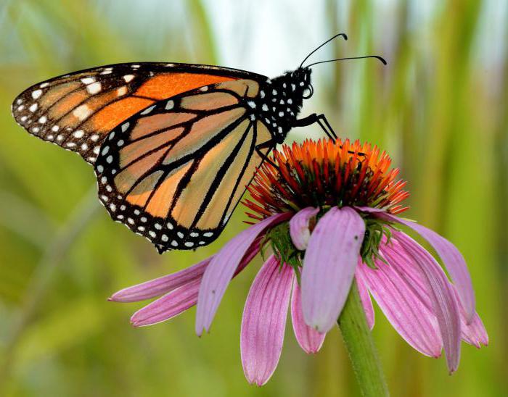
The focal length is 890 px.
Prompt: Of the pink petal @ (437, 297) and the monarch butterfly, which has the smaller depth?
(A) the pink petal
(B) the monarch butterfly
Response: A

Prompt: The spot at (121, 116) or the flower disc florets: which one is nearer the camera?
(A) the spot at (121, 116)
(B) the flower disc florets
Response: B

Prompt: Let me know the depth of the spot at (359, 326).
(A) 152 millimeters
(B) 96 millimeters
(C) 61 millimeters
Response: A

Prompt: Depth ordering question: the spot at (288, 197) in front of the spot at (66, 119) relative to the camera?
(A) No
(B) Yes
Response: B

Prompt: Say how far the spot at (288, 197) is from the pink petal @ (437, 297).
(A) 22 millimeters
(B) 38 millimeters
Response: B

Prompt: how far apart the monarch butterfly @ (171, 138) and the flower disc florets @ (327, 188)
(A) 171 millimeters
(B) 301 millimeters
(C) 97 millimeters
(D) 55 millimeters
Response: D

